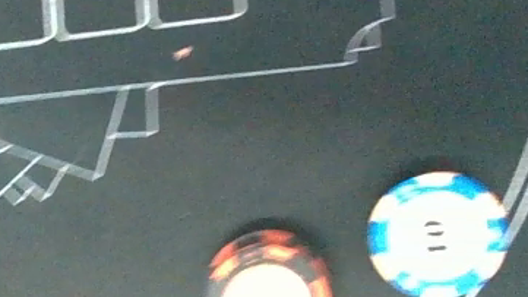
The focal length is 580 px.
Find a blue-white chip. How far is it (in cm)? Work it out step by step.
Position in the image: (438, 227)
Edges: (367, 235), (503, 235)
Size in the image = 503 − 367 = 136 px
Actual size ≈ 4.2 cm
Depth = focal length × actual size ÷ size in the image = 580 × 4.2 ÷ 136 = 17.9 cm
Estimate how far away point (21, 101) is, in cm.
21.5
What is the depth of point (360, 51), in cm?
19.7
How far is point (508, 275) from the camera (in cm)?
18.8
